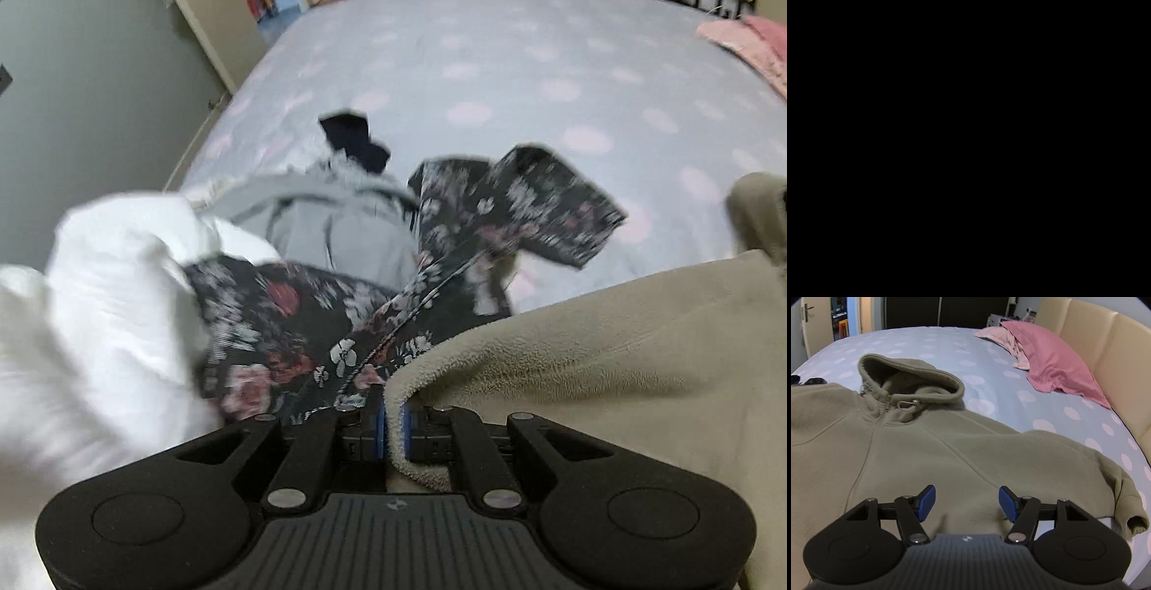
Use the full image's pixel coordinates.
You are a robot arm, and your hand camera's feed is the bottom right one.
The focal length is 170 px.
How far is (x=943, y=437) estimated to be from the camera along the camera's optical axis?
29.7 centimetres

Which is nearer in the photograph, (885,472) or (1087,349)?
(885,472)

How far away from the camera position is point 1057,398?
1.791 feet

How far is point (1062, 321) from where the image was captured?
83.7 centimetres

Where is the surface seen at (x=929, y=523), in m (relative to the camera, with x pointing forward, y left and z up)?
(0.197, 0.048, -0.094)

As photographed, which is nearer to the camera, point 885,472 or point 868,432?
point 885,472

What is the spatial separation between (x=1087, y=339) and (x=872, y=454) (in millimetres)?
1199

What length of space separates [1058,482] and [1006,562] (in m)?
0.280

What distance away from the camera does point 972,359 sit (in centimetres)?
65.7

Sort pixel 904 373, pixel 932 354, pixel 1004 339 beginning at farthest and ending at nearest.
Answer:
pixel 1004 339, pixel 932 354, pixel 904 373

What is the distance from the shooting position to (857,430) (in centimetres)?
28.7

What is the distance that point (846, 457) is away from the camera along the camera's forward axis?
246 mm

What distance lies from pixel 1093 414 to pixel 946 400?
57.3cm

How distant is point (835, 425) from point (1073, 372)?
836 mm

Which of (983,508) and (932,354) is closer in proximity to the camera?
(983,508)

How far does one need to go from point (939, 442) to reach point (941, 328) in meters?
1.250

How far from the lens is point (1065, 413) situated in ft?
1.592

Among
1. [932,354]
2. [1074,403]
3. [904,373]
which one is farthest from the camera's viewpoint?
[932,354]

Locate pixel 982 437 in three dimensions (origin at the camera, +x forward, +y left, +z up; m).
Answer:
(0.300, -0.026, 0.021)

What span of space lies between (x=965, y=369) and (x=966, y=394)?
18.6 centimetres

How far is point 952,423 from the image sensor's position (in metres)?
0.337

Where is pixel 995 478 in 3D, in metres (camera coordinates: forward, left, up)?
(0.249, -0.042, -0.044)

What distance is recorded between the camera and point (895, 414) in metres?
0.325
